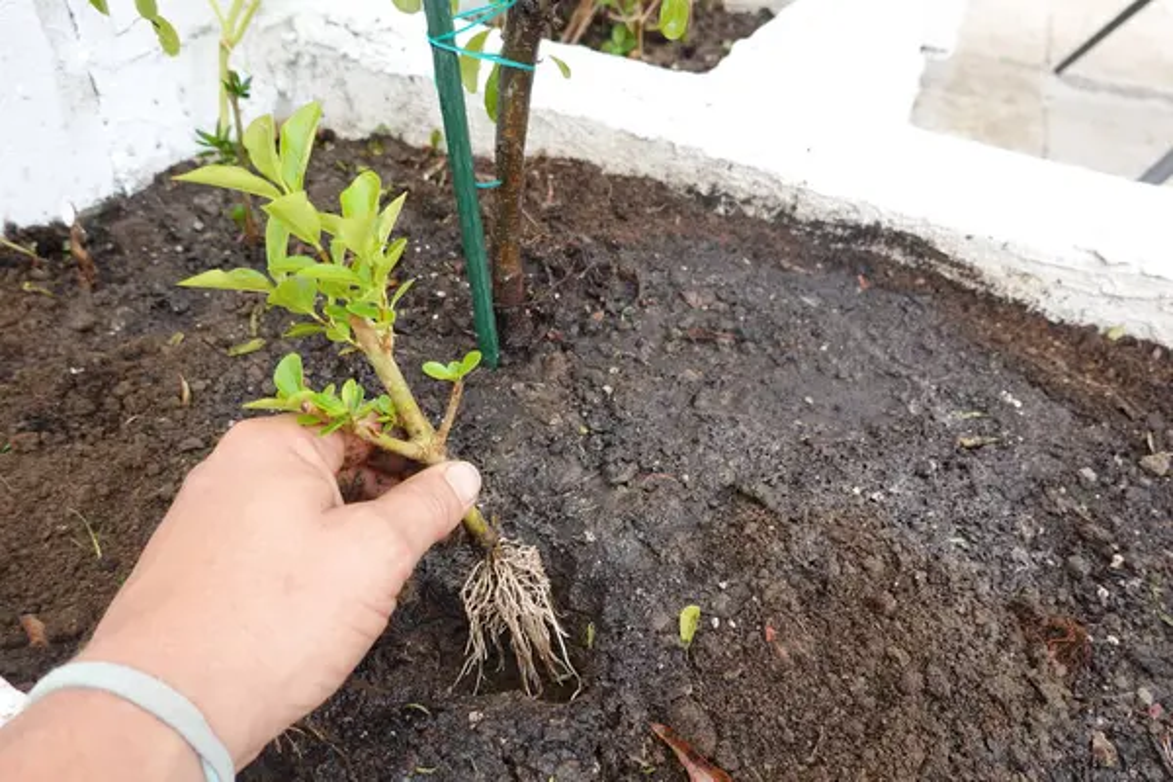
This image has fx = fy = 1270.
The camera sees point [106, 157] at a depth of 0.729 m.
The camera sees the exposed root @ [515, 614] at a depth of 0.551 m.
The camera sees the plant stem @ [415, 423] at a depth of 0.494 m.
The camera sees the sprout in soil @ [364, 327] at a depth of 0.467 m.
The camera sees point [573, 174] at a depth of 0.757 m.
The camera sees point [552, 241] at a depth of 0.713 m.
